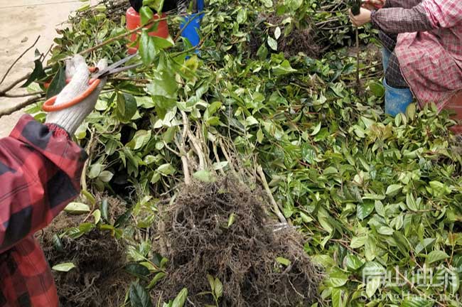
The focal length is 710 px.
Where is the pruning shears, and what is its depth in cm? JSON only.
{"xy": [91, 83], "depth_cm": 126.4}
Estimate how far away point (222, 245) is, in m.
1.400
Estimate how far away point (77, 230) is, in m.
1.437
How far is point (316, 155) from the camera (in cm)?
181.6
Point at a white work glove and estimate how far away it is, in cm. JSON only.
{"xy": [74, 92], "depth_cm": 124.4}
